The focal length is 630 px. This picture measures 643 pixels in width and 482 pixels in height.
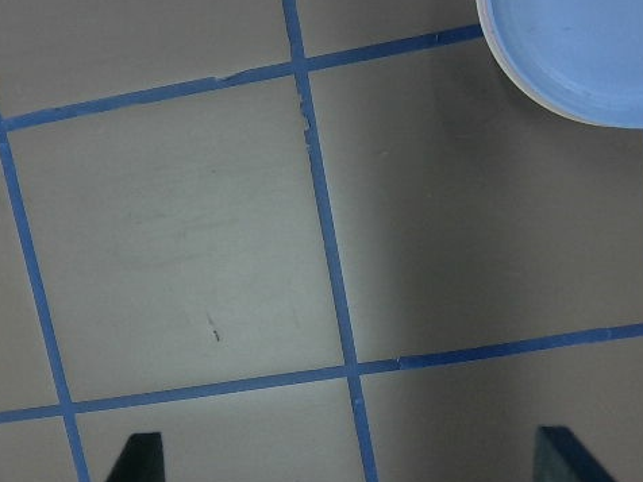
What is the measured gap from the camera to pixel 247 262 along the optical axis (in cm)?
48.7

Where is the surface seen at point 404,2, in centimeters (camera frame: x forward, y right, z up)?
(44.5, 5.9, 17.1)

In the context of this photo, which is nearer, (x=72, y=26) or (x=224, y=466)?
(x=72, y=26)

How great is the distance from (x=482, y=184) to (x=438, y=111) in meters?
0.06

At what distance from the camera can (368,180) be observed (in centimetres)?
47.0

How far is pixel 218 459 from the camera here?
52.4 centimetres

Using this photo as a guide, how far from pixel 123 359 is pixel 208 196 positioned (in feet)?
0.51

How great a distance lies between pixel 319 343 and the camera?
1.634 ft

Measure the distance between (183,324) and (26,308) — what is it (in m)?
0.13

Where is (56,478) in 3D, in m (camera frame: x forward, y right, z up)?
(0.536, -0.228, -0.205)

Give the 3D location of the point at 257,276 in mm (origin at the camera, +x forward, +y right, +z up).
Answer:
(489, -50, -27)

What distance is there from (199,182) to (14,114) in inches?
6.10

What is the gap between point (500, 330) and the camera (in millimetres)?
489

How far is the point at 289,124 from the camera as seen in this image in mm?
465

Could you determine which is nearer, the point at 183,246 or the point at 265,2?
the point at 265,2

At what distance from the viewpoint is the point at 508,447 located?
0.51 meters

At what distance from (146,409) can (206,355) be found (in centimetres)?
7.1

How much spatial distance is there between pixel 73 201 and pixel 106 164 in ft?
0.14

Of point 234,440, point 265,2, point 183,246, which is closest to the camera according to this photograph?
point 265,2

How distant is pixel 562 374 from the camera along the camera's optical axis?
493mm

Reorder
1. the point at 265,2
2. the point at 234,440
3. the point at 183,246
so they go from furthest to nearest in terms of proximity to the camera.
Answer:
1. the point at 234,440
2. the point at 183,246
3. the point at 265,2

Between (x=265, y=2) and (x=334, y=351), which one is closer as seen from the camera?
(x=265, y=2)

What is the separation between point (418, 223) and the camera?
475mm
